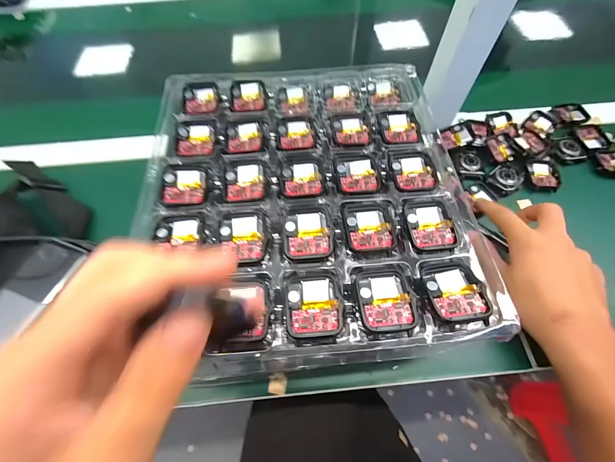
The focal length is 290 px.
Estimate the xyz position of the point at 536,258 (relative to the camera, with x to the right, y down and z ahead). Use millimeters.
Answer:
(204, 24, 256)

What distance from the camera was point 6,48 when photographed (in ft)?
2.147

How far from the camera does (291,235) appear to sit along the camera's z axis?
220mm

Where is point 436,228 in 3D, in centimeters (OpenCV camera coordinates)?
(10.1, -0.2, 22.4)

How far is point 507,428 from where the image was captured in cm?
84.5

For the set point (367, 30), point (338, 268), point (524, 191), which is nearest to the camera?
point (338, 268)

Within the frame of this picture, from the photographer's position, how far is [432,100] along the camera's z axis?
1.175 feet

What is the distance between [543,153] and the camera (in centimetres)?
37.4

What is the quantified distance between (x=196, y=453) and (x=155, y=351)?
0.934 metres

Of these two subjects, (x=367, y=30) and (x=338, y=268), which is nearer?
(x=338, y=268)

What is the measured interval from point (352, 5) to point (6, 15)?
75.2 cm

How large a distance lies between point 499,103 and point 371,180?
1.486 m

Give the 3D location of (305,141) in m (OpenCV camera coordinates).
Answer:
(-0.002, -0.084, 0.270)

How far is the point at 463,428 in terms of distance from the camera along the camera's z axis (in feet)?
2.730

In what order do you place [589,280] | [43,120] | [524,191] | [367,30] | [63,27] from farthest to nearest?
1. [43,120]
2. [63,27]
3. [367,30]
4. [524,191]
5. [589,280]

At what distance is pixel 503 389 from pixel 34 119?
71.82 inches

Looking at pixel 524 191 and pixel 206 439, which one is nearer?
pixel 524 191

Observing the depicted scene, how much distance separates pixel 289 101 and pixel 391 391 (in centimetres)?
87.9

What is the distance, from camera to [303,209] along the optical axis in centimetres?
23.0

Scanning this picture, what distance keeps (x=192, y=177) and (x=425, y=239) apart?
0.656 feet

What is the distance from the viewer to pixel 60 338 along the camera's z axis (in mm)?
95

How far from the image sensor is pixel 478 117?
0.407m

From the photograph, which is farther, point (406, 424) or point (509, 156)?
point (406, 424)
